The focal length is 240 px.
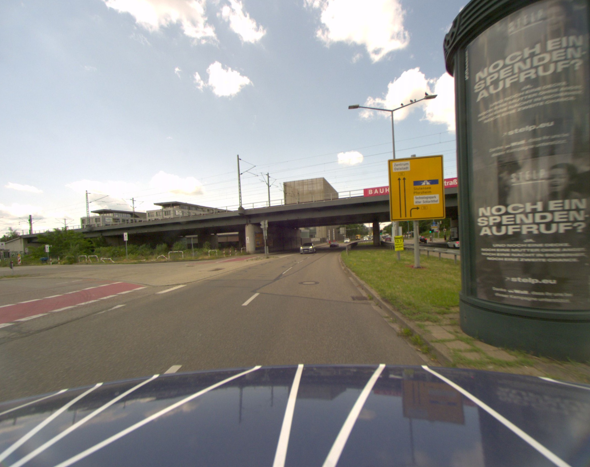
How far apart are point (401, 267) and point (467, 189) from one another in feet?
34.6

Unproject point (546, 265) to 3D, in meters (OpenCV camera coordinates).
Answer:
(2.76, 0.36, 2.57)

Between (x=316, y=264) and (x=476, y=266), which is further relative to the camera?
(x=316, y=264)

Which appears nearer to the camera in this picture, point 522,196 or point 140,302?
point 522,196

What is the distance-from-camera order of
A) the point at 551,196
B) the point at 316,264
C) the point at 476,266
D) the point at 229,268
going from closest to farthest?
the point at 551,196
the point at 476,266
the point at 229,268
the point at 316,264

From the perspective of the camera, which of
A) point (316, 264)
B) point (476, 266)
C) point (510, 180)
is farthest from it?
point (316, 264)

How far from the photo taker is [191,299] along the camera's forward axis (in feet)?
24.4

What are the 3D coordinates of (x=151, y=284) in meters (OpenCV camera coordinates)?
(-6.57, 2.35, 11.11)

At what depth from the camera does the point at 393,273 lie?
10.6m

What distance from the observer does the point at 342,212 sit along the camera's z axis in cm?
3295

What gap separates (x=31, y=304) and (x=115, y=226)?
53.3 m

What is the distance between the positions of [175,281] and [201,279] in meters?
1.18

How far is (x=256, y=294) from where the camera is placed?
8.02m

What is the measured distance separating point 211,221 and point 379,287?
4012 cm

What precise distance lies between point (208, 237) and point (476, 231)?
7461 centimetres

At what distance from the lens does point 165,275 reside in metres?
14.9

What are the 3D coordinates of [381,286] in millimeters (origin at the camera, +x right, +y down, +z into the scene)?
(2767, 1712, 7608)

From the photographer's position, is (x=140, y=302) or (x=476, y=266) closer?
(x=476, y=266)

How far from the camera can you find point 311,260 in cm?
2175

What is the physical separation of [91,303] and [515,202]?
34.6ft

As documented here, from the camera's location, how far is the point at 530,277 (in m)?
2.64

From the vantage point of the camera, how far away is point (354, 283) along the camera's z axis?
8979mm

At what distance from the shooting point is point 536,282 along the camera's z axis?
259 centimetres
